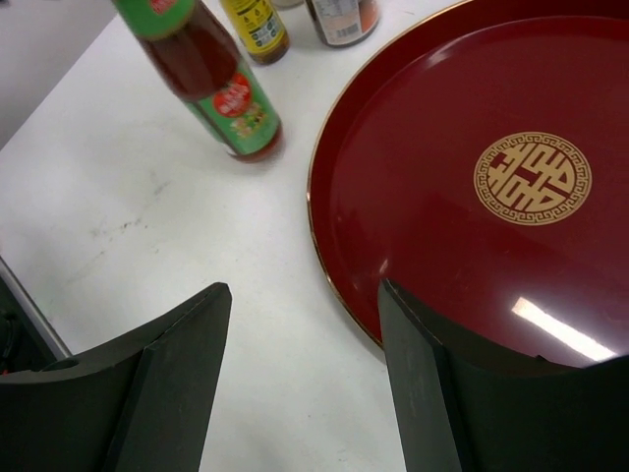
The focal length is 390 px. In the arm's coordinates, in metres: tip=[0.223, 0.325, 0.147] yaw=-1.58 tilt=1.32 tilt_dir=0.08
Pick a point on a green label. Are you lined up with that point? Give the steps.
Green label: at (239, 115)
Going straight down, the gripper lands at: (363, 335)
Gap right in the picture: about -0.067 m
Gap up in the picture: about 0.148 m
Picture right, in the arm's axes = (cos(yaw), sin(yaw)) = (cos(-1.58), sin(-1.58)) = (-0.009, -1.000)
Picture up, in the arm's axes = (-sin(yaw), cos(yaw)) = (1.000, -0.009)
Move = gap right * picture right + gap up * picture up = -0.067 * (-0.009, -1.000) + 0.148 * (1.000, -0.009) = (0.149, 0.066) m
New position = tip + move = (0.223, 0.325) + (0.149, 0.066) = (0.372, 0.391) m
Length of the move = sqrt(0.149^2 + 0.066^2) = 0.163 m
Lined up (within 0.02 m)? 0.163 >= 0.02, so no
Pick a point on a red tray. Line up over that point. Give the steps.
Red tray: at (468, 181)
Going straight down, the gripper lands at: (363, 335)
Gap right in the picture: about 0.077 m
Gap up in the picture: about 0.105 m
Picture right, in the arm's axes = (cos(yaw), sin(yaw)) = (cos(-1.58), sin(-1.58)) = (-0.009, -1.000)
Picture up, in the arm's axes = (-sin(yaw), cos(yaw)) = (1.000, -0.009)
Move = gap right * picture right + gap up * picture up = 0.077 * (-0.009, -1.000) + 0.105 * (1.000, -0.009) = (0.104, -0.078) m
New position = tip + move = (0.223, 0.325) + (0.104, -0.078) = (0.327, 0.247) m
Length of the move = sqrt(0.104^2 + (-0.078)^2) = 0.130 m
Lined up before the move (within 0.02 m)? 0.130 >= 0.02, so no
